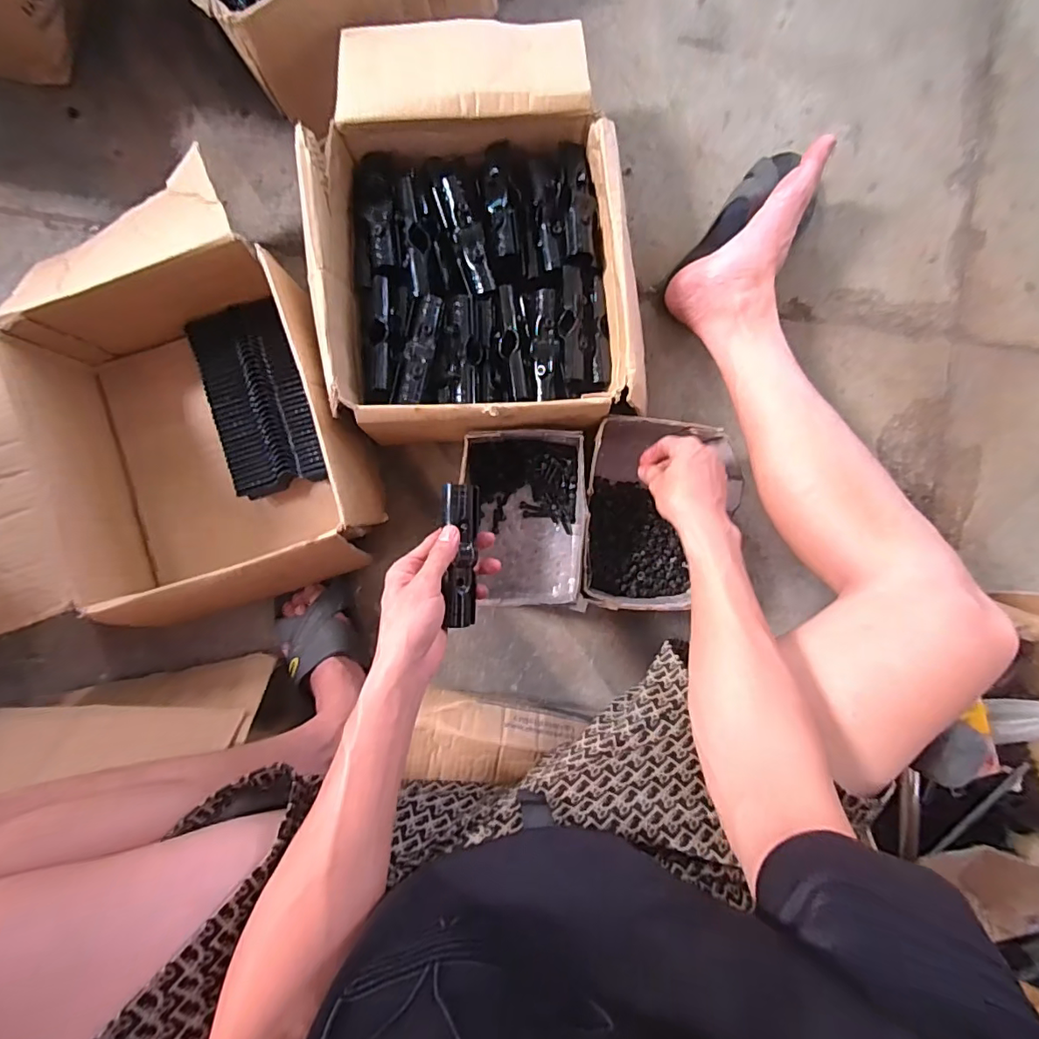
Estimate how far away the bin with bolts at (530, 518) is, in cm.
63.3
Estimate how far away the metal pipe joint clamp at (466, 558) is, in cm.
49.4
